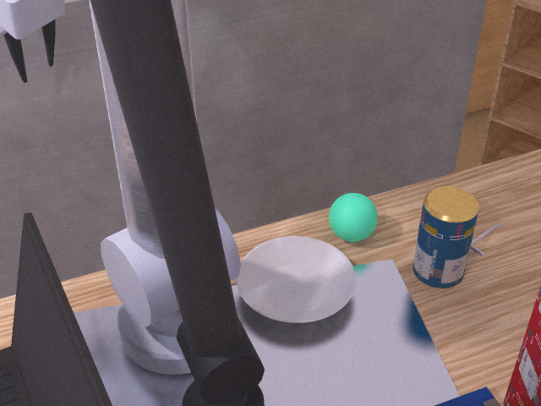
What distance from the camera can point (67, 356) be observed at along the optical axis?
70.7cm

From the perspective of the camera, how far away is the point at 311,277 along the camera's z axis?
100.3cm

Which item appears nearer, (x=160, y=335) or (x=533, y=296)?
(x=160, y=335)

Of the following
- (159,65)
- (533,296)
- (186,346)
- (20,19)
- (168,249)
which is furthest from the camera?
(533,296)

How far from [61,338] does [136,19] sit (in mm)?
350

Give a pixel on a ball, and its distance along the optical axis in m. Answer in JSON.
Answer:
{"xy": [352, 216], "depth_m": 1.018}

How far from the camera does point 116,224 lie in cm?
126.9

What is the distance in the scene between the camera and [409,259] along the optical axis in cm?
103.6

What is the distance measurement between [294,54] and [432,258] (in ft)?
1.36

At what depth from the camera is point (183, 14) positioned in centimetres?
65.9

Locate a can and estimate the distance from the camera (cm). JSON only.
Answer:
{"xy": [445, 236], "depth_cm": 93.3}

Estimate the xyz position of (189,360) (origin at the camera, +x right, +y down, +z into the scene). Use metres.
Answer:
(-0.078, 0.153, 0.756)

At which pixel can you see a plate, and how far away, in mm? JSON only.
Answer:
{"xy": [296, 279], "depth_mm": 1001}

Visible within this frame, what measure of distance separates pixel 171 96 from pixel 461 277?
0.58 meters

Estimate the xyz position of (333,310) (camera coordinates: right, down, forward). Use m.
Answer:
(0.076, 0.130, 0.935)

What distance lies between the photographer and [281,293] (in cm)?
98.3

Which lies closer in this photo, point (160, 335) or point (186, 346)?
point (186, 346)

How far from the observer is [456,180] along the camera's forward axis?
45.77 inches

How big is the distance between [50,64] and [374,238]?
0.48 meters

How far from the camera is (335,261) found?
1.01m
